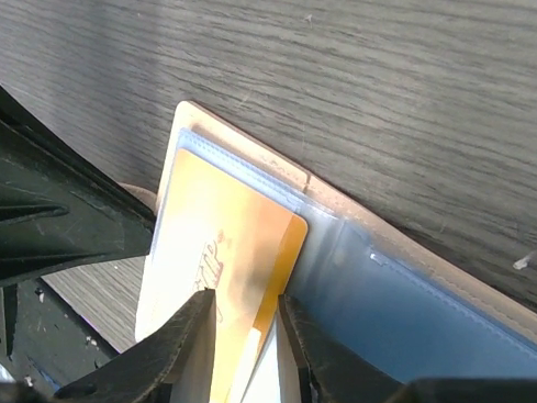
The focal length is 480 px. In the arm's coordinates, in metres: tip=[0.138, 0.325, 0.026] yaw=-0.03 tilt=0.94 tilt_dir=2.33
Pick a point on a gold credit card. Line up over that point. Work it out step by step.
Gold credit card: pixel (230, 236)
Where the gripper would land: (254, 300)
Offset right in the image ≈ -0.011 m
Offset up in the image ≈ 0.020 m
Image right, in the arm's axes = (cos(yaw), sin(yaw)) = (cos(-0.03), sin(-0.03)) = (1.000, -0.030)
Image up, in the arm's axes = (-sin(yaw), cos(yaw)) = (0.030, 1.000)
Move = offset right × image right + offset up × image up = -0.011 × (1.000, -0.030) + 0.020 × (0.030, 1.000) = (-0.010, 0.020) m
Target = tip + move = (0.138, 0.325) + (-0.010, 0.020) = (0.128, 0.345) m
Length of the move = √((-0.010)² + 0.020²) = 0.022 m
Lined up already (within 0.02 m)? 0.022 ≥ 0.02, so no
